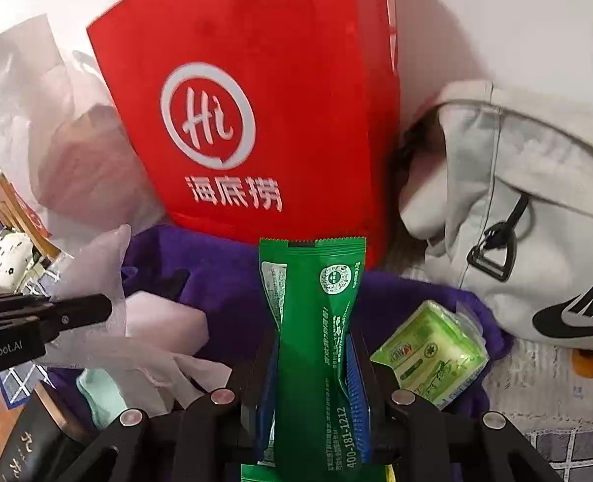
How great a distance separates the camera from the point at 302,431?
90 millimetres

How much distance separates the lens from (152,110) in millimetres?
212

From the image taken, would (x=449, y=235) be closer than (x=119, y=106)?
Yes

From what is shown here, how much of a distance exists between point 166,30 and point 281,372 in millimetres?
218

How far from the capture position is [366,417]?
2.75 inches

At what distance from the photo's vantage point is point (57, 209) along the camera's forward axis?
0.820 ft

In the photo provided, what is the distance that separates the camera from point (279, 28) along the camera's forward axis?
0.139 metres

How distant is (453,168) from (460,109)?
40 millimetres

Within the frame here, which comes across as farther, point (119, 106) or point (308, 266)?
point (119, 106)

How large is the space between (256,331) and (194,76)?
7.92 inches

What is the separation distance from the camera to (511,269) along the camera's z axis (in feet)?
0.535

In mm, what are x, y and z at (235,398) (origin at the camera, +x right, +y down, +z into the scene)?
(-18, 44, 76)

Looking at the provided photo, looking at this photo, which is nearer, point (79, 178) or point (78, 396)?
point (78, 396)

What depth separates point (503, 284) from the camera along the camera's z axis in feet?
0.557

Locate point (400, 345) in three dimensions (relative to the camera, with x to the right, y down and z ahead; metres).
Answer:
(0.065, 0.065, 0.173)

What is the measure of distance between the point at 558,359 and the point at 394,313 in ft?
0.513

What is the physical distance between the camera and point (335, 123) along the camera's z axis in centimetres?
17.0

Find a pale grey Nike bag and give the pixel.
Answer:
[578,223]
